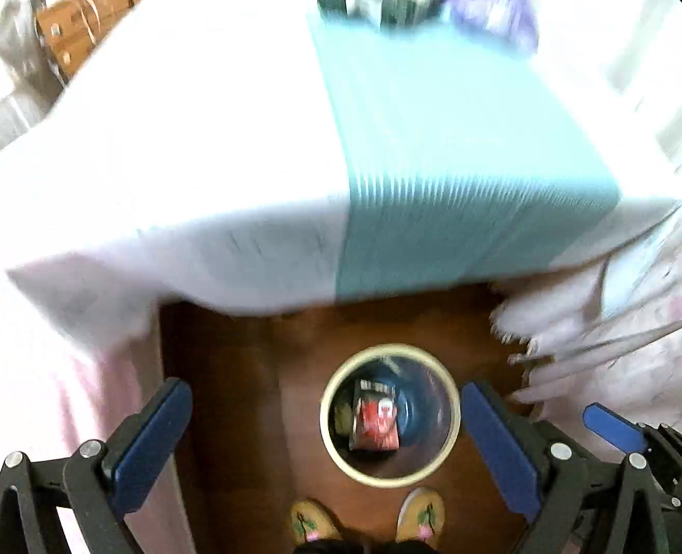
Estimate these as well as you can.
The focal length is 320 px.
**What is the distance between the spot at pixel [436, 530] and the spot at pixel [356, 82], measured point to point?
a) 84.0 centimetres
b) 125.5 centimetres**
a)

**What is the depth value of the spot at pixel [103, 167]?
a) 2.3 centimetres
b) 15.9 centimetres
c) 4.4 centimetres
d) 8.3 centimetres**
b)

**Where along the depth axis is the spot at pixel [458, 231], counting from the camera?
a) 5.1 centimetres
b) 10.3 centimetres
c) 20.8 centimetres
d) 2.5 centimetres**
c)

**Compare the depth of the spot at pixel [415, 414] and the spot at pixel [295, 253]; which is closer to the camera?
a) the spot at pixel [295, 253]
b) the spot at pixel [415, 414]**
a)

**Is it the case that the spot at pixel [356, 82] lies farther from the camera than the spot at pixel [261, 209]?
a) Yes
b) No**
a)

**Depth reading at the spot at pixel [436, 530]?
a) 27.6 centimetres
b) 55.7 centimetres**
b)

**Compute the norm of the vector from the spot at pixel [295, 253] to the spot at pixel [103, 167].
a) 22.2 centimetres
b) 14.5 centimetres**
b)

